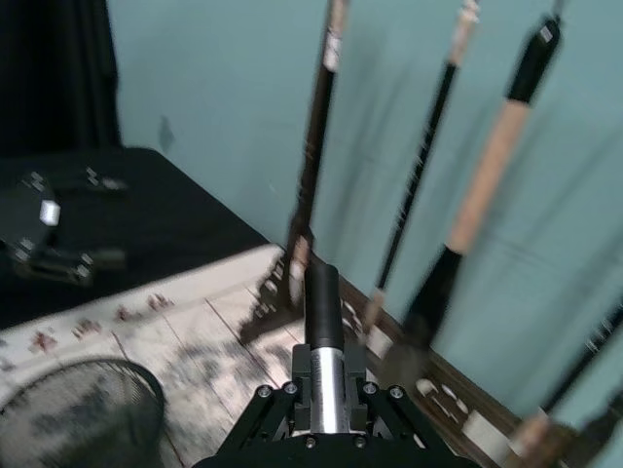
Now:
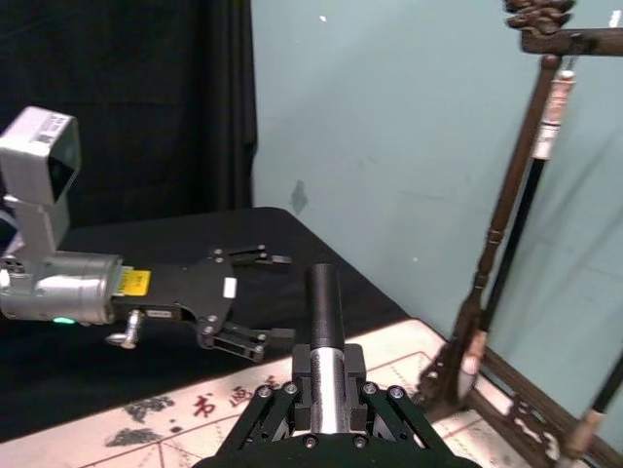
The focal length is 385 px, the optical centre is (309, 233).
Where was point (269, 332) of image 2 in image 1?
[94, 255]
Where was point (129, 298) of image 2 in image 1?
out of view
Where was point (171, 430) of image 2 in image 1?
[3, 369]
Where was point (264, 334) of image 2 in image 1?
[88, 256]
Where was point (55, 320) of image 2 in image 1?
out of view
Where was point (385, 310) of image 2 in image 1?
[245, 237]
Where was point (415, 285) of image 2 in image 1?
[273, 212]
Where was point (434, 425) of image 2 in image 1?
[279, 332]
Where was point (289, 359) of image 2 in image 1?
[141, 289]
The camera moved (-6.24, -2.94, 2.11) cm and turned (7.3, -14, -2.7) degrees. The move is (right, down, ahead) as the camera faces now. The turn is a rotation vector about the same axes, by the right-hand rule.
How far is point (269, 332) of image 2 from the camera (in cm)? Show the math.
Match in image 1: (94, 255)
Lens distortion: small
Without the rotation = (94, 255) rotated by (-7.3, 14, 2.7) degrees = (201, 293)
Shift in x = 201 - 269 = -68 px
Pixels from centre = 201 - 309 = -108 px
Depth = (focal length * move right - pixels from centre * move ahead) / shift = (385 * (-6.24) - (-108) * 2.11) / (-68) = (-2402.4 - (-227.88)) / (-68) = -2174.52 / (-68) = 32.0 cm
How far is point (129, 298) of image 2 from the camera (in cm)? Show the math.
Match in image 1: out of view, so can't triangulate
Depth by eye ≈ 30.8 cm
